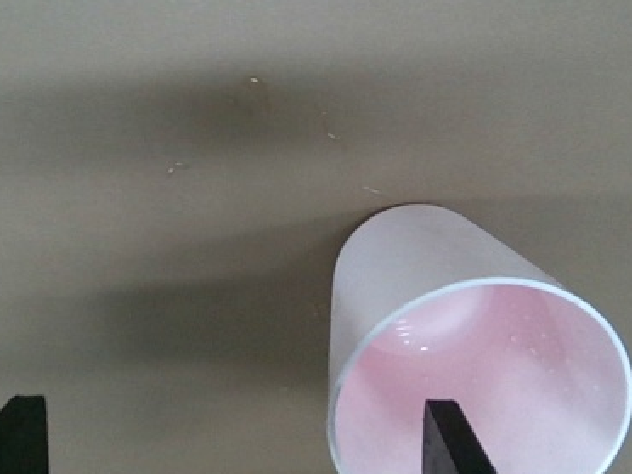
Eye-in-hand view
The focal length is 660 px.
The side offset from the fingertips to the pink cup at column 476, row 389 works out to 7.4 centimeters right.
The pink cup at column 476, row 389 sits 21.1 centimeters from the camera.
